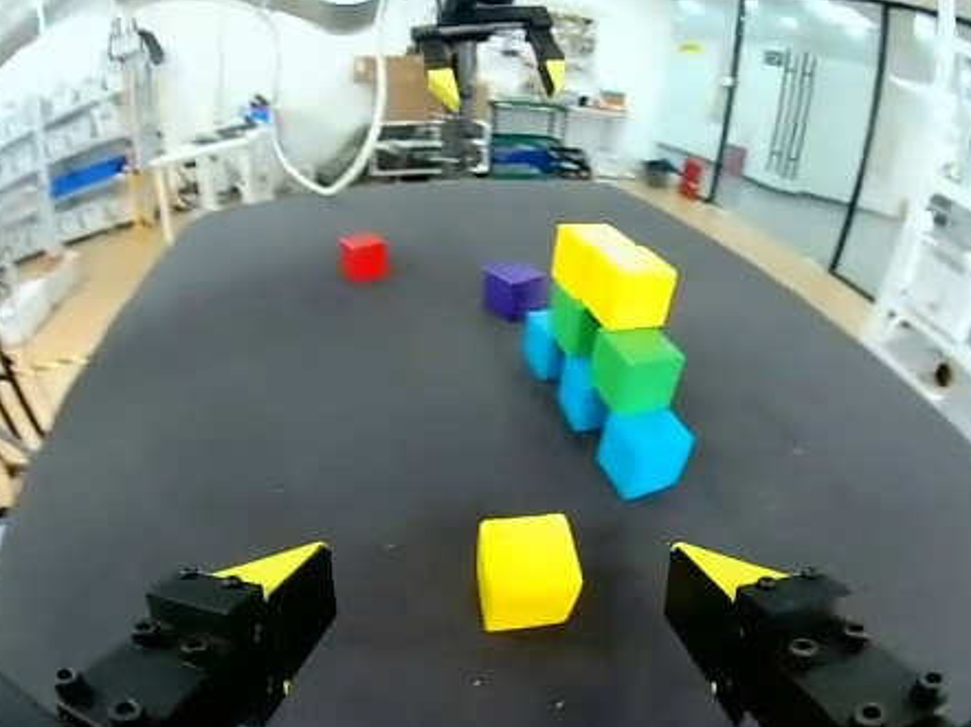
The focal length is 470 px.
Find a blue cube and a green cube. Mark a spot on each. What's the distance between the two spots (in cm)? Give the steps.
Blue cube: pixel (646, 446), depth ≈ 19.2 cm
Green cube: pixel (638, 365), depth ≈ 18.8 cm
Offset across the image ≈ 3.5 cm
Depth offset = 19.2 - 18.8 = 0.4 cm
Distance = √(offset across the image² + depth offset²) = √(3.5² + 0.4²) = 3.5 cm
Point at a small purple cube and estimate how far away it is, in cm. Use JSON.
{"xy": [515, 288], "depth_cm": 31.0}
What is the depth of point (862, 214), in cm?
264.5
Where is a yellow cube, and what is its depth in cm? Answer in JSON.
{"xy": [530, 569], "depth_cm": 13.8}
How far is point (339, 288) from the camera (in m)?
0.347
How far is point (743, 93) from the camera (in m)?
3.396
